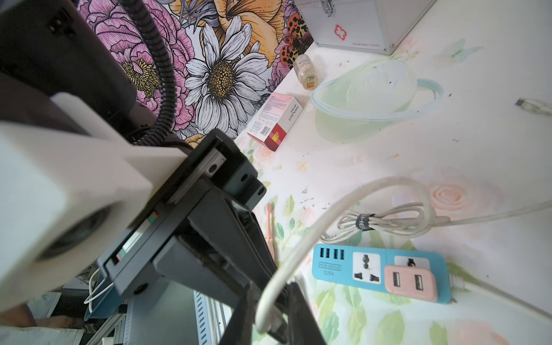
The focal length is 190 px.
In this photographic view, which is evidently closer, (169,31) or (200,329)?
(200,329)

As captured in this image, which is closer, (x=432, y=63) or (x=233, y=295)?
(x=233, y=295)

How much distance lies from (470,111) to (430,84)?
0.081m

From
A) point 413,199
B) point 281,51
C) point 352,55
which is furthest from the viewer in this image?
point 281,51

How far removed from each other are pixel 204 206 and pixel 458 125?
0.366 metres

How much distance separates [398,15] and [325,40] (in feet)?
0.633

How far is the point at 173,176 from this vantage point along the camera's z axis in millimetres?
118

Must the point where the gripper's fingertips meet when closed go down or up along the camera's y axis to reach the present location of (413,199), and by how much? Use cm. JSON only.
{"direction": "up", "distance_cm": 2.5}

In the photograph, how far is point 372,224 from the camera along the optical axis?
0.271m

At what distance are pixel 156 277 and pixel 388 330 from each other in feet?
0.922

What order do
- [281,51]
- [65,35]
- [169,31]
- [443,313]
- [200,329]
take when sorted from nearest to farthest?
1. [65,35]
2. [443,313]
3. [200,329]
4. [169,31]
5. [281,51]

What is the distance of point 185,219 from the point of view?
11.0cm

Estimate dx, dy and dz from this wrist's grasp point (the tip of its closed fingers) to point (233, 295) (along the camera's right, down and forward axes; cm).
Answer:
(-2.1, 0.8, 1.0)

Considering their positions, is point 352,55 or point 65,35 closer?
point 65,35

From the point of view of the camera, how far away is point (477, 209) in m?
0.236

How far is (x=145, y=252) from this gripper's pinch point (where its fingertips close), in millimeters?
73

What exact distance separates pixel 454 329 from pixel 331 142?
31.2cm

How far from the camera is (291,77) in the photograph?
60.5cm

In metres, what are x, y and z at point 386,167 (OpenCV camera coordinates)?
(0.193, -0.020, 0.322)

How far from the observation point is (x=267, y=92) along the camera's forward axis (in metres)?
0.700

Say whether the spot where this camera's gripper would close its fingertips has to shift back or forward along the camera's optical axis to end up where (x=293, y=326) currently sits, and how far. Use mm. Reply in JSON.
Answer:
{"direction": "back", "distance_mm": 28}

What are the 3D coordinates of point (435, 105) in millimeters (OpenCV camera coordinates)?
(266, -113, 312)

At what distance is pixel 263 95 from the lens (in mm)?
699

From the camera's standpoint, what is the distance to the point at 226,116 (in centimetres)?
68.6

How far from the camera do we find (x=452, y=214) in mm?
248

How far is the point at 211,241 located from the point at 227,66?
2.059 feet

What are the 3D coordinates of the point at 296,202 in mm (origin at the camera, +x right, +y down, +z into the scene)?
(53, 45, 409)
